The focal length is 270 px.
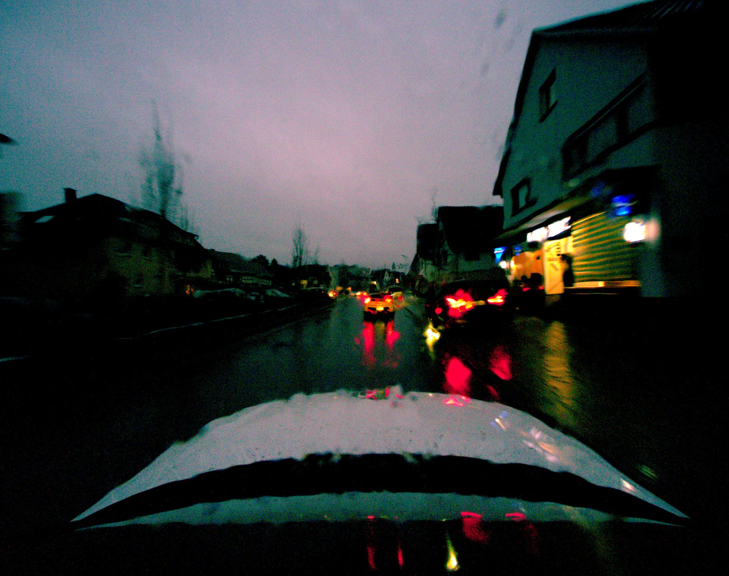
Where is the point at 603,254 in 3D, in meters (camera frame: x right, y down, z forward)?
(6.74, -0.94, 7.66)

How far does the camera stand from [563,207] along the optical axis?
331 inches

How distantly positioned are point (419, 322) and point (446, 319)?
3.83 metres

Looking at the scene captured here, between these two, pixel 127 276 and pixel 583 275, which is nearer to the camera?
pixel 583 275

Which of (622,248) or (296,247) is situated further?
(296,247)

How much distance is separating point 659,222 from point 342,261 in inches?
2001

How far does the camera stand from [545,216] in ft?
31.0

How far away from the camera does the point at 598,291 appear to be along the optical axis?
774 centimetres

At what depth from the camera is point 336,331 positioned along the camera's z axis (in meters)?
10.3

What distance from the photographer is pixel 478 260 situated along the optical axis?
84.8 feet

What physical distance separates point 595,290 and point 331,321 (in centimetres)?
1037

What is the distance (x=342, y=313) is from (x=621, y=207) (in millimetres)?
14158

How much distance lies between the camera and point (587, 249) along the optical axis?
809cm

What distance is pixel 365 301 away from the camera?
15481 mm

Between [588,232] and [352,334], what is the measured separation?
7982mm

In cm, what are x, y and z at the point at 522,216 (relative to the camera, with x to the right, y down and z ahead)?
(697, -314, 1205)

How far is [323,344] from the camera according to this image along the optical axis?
766 cm

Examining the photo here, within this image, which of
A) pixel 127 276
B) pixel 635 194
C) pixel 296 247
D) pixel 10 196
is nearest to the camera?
pixel 10 196

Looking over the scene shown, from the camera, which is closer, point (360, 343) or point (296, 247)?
point (360, 343)

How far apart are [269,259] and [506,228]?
48.8 m

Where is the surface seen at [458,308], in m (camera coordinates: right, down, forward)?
(2.85, 0.64, 8.36)

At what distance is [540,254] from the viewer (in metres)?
10.6

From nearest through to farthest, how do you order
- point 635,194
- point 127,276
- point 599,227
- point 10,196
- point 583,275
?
1. point 10,196
2. point 635,194
3. point 599,227
4. point 583,275
5. point 127,276
